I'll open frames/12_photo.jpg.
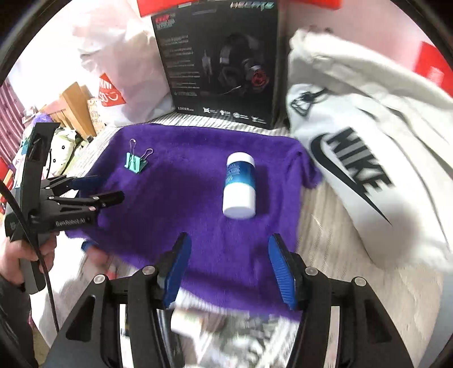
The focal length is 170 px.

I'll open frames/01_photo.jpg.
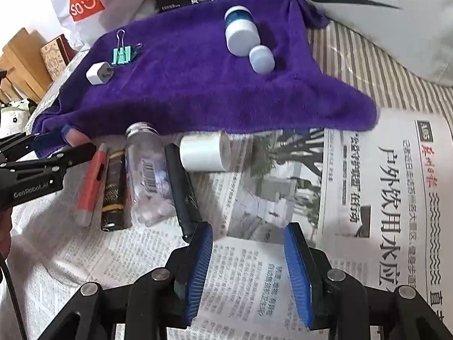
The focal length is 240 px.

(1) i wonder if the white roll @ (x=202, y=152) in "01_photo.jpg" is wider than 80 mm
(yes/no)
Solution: no
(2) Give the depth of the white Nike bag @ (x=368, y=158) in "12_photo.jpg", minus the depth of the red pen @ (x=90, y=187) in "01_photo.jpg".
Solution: -55 mm
